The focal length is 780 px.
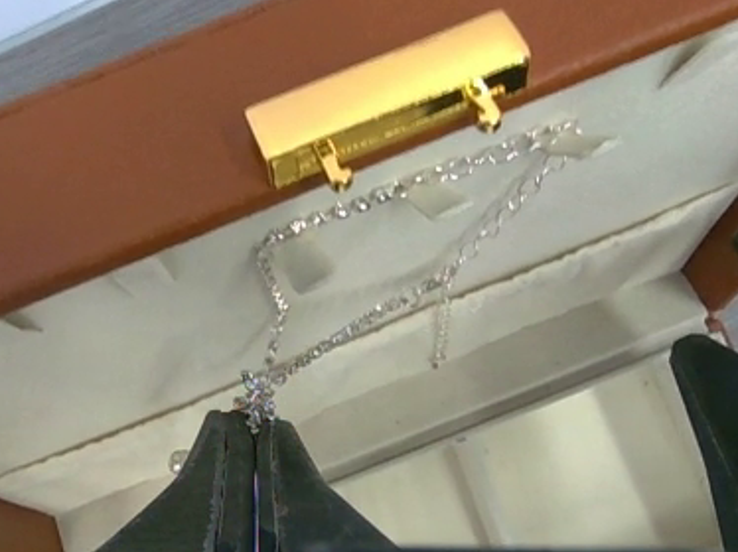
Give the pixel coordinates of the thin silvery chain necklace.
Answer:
(427, 174)

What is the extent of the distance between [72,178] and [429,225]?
0.261ft

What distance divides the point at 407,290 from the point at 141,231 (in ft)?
0.323

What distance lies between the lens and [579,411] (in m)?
0.309

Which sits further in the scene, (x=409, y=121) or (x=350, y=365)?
(x=350, y=365)

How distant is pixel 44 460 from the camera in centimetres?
18.8

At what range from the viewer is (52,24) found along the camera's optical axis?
0.326 m

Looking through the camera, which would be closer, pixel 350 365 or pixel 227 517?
pixel 227 517

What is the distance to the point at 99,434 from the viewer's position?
18.9cm

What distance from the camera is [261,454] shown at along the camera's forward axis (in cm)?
11.5

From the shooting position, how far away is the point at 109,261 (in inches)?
3.56

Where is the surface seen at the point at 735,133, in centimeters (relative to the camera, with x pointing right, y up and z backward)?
(8.1, 3.1, -18.7)

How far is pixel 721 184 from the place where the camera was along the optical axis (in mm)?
214

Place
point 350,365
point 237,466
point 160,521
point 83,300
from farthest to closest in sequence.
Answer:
point 350,365, point 83,300, point 237,466, point 160,521

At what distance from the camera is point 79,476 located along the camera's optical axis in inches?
8.18

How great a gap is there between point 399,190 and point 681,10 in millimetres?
51

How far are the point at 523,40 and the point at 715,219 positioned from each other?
0.536ft

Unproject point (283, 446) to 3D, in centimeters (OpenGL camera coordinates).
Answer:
(-1.3, -2.7, -11.8)
